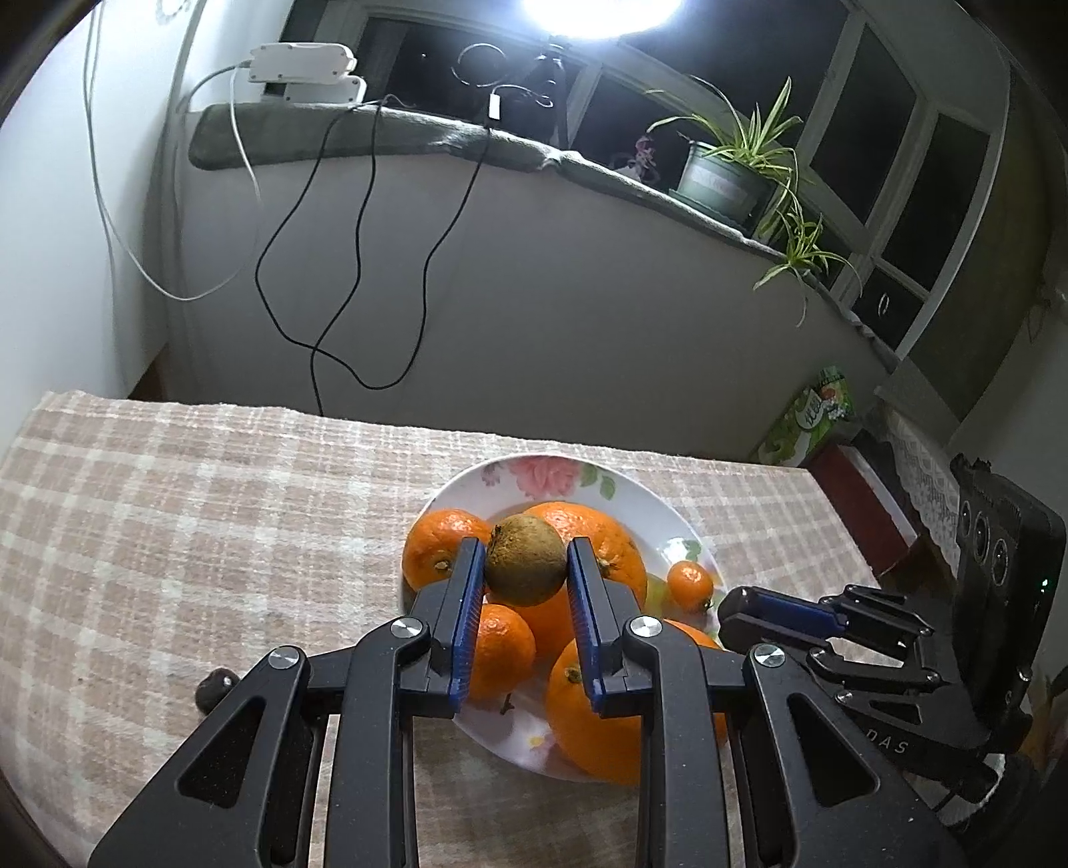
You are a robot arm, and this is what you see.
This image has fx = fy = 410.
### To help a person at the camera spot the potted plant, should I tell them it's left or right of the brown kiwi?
Right

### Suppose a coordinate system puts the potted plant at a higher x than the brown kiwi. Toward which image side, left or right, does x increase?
Right

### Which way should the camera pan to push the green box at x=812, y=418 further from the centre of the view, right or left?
Left

